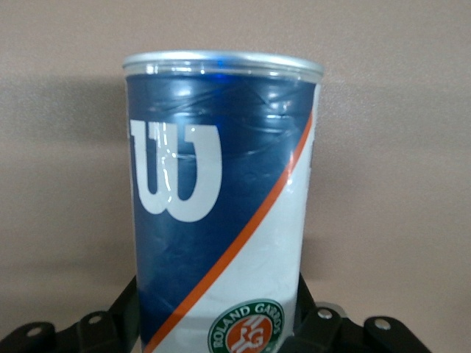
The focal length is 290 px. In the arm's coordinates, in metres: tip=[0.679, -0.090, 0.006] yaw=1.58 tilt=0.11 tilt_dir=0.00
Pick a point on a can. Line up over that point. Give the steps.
Can: pixel (221, 121)
Spot straight below the gripper: (219, 267)
Gap right in the image: about 0.007 m
Gap up in the image: about 0.092 m
Image right, in the arm's axes = (cos(yaw), sin(yaw)) = (cos(1.58), sin(1.58)) = (-0.009, 1.000)
Image up, in the arm's axes = (-sin(yaw), cos(yaw)) = (-1.000, -0.009)
Move = gap right * image right + gap up * image up = 0.007 * (-0.009, 1.000) + 0.092 * (-1.000, -0.009) = (-0.092, 0.006) m
Goal = tip + move = (0.679, -0.090) + (-0.092, 0.006) = (0.587, -0.084) m
Length of the move = sqrt((-0.092)^2 + 0.006^2) = 0.092 m
Already lined up (within 0.02 m)? 0.092 >= 0.02, so no
